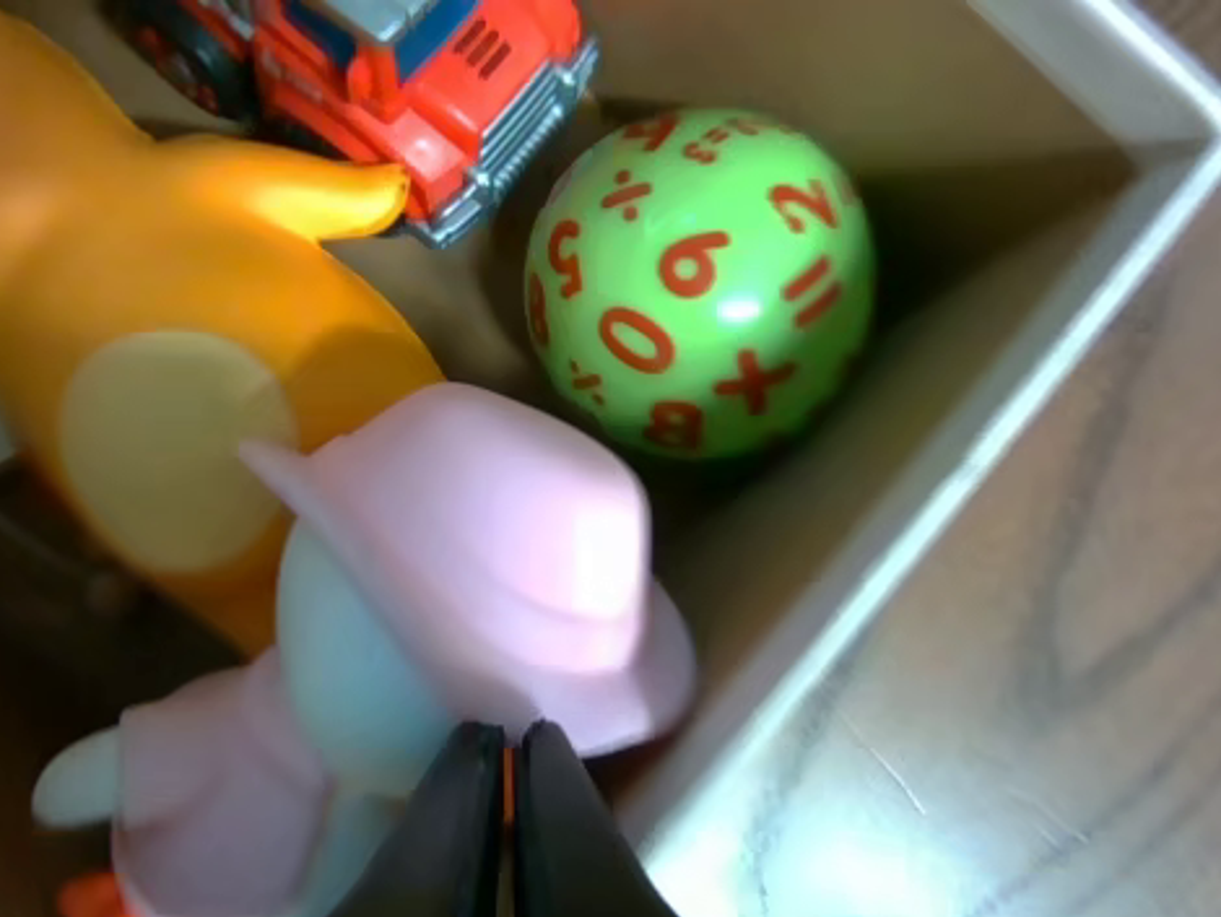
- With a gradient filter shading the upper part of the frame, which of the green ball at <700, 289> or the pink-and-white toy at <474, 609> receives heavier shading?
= the green ball
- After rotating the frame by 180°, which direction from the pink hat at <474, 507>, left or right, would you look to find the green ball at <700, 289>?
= left
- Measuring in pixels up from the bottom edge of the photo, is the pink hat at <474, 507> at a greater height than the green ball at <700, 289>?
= no
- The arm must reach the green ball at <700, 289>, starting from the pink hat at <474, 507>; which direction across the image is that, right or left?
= right
